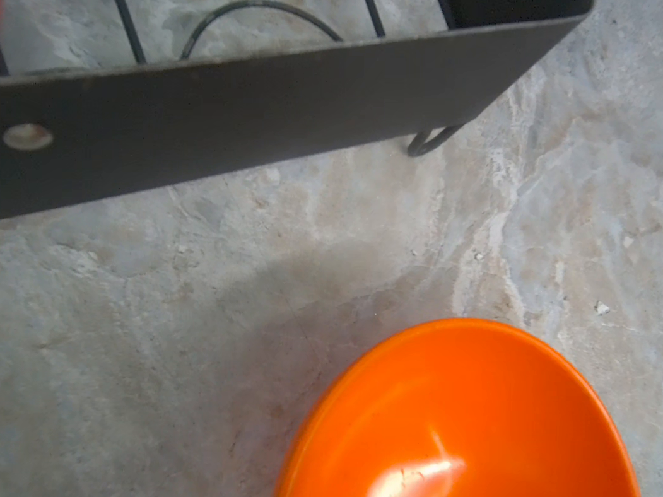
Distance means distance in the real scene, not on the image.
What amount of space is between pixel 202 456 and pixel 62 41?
0.459 ft

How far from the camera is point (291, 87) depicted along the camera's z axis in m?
0.105

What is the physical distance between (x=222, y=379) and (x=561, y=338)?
6.21 inches

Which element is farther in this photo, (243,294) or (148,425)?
(243,294)

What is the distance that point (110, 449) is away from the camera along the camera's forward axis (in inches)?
4.86

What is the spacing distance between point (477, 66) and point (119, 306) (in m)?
0.131

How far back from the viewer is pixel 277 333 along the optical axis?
0.500 ft

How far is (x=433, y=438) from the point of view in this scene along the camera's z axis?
0.126 meters

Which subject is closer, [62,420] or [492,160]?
[62,420]

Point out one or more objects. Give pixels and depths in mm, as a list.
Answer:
- dish rack (176, 133): 104 mm

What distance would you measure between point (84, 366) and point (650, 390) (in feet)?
0.839

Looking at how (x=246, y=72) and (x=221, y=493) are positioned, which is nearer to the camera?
(x=246, y=72)

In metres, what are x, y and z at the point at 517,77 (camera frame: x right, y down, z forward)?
(0.062, -0.052, 0.153)

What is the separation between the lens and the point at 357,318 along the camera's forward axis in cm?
16.6

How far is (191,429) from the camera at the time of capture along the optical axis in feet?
0.437

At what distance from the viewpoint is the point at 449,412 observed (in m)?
0.125

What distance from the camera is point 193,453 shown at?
131 millimetres

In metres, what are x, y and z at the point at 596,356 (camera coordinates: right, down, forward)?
(0.128, 0.050, 0.206)
